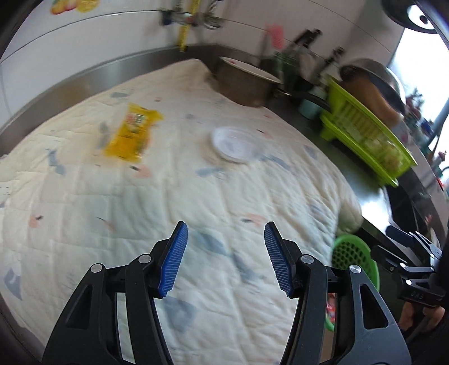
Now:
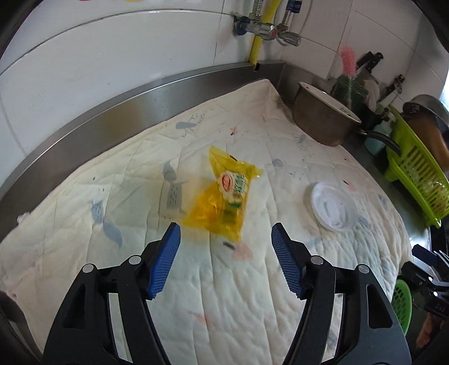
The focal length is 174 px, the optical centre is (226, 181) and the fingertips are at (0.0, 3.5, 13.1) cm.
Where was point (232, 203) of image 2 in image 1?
[131, 130]
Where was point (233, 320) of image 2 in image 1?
[131, 226]
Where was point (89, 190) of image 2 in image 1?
[48, 139]
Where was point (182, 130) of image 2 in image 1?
[116, 98]
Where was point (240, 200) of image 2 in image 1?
[138, 128]
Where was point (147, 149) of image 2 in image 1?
[89, 112]
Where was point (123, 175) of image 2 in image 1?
[72, 132]
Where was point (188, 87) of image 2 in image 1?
[121, 67]
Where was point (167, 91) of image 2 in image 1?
[105, 70]
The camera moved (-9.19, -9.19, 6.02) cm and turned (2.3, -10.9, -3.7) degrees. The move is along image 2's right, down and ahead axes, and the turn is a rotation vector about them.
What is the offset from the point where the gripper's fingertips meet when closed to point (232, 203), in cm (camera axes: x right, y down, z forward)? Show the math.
In image 1: (131, 130)
Lens distortion: too large to triangulate
Depth ≈ 17.6 cm
Right of the camera = (x − centre x) × depth / focal length = (232 − 226) × 17.6 / 174 = 0.6 cm
Down from the camera = (y − centre y) × depth / focal length = (203 − 181) × 17.6 / 174 = 2.2 cm
From the fingertips = (right, down, depth) − fingertips = (0.6, 2.2, 17.6) − (0.0, 3.5, 13.1) = (0.6, -1.3, 4.5) cm
Would the fingertips close on that exact spot? no
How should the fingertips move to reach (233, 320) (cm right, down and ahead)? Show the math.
In image 1: (131, 226)
Lens distortion: too large to triangulate
Depth ≈ 14.2 cm
Right of the camera ≈ 0.8 cm
Down from the camera ≈ 14.9 cm
From the fingertips = (right, down, depth) − fingertips = (0.8, 14.9, 14.2) − (0.0, 3.5, 13.1) = (0.8, 11.4, 1.1) cm
Would the fingertips close on that exact spot? no
